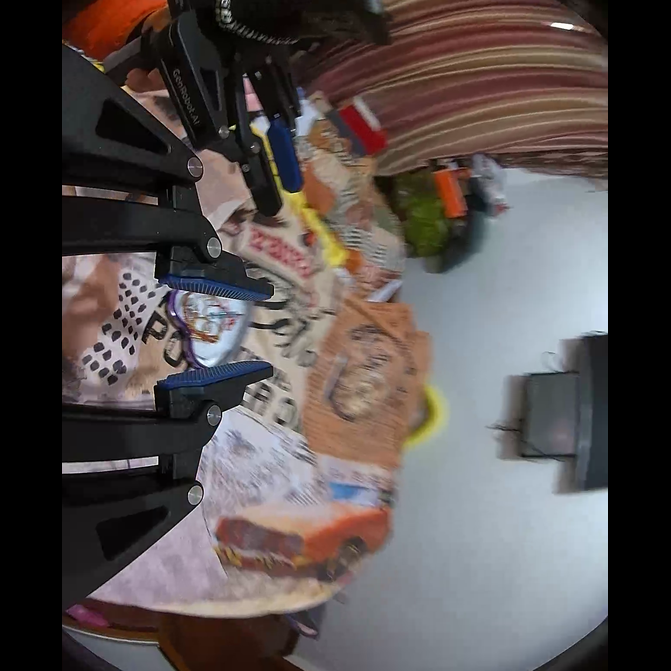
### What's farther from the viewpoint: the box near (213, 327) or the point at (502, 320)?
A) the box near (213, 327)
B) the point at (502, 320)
B

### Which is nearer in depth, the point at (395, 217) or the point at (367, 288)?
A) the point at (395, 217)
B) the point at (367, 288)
B

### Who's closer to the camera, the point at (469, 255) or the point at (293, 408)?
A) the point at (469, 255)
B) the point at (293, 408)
B

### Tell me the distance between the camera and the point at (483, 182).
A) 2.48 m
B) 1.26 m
B

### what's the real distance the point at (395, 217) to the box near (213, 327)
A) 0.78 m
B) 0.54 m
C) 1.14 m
C

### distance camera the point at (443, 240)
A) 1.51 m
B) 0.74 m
A

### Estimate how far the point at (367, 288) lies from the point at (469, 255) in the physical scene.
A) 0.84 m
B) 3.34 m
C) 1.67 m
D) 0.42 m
A

